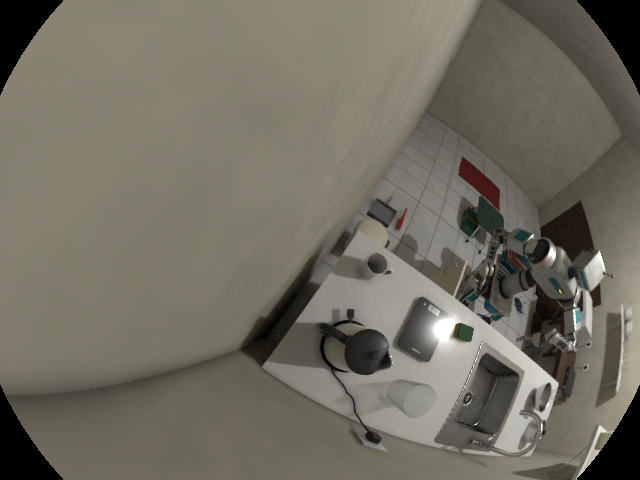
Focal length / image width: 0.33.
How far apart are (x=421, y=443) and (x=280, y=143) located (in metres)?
1.054

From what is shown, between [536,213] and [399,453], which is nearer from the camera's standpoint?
[399,453]

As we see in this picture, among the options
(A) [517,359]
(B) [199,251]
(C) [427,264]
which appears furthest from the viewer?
(C) [427,264]

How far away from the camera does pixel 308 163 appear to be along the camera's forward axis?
25.8 centimetres

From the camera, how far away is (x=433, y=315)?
0.707 metres

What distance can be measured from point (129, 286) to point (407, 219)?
2182mm

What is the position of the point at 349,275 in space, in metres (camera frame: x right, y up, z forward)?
(0.106, -0.128, 0.751)

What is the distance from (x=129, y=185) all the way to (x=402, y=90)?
62.9 centimetres

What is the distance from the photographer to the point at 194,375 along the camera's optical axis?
0.833 ft

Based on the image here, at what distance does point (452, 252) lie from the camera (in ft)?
6.368

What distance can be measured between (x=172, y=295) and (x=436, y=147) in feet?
11.399

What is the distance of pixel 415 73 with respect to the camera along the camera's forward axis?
0.450 metres

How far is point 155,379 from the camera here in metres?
0.166

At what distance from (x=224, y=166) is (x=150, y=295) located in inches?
4.47

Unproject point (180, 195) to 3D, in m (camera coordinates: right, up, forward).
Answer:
(-0.085, 0.027, 0.108)

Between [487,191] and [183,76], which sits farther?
[487,191]

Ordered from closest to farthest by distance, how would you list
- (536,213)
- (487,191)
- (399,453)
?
(399,453)
(487,191)
(536,213)

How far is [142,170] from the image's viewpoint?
7.3 cm

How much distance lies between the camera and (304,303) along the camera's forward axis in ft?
5.133

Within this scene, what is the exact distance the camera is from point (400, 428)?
527 mm

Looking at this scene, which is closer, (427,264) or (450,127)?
(427,264)

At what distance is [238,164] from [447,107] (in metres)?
4.291

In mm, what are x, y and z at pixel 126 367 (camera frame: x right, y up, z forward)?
(-185, -122, 114)
